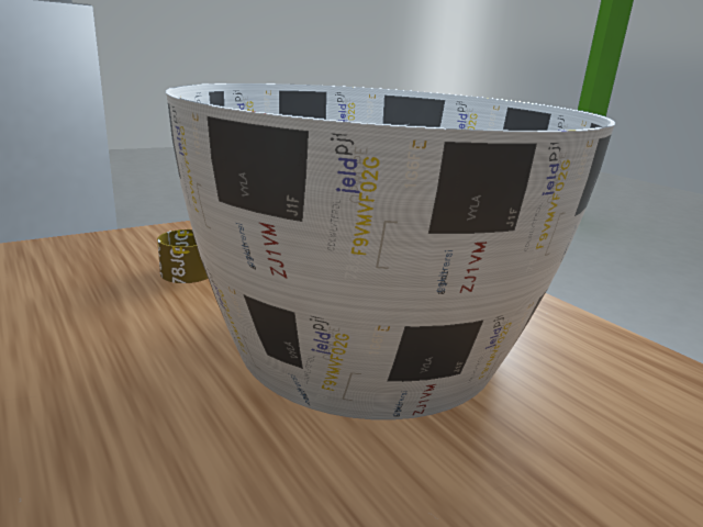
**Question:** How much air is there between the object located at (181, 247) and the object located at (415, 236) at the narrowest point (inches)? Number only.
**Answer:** 2.1

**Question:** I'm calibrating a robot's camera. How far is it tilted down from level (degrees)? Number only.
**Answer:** 22

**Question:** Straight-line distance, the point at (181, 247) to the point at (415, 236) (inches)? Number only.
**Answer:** 9.9

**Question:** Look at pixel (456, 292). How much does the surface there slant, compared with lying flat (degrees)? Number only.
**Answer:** 77

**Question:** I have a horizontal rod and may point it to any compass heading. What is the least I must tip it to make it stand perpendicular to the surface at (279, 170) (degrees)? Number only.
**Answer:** 4

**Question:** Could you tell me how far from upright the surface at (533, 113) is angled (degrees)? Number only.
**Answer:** 3

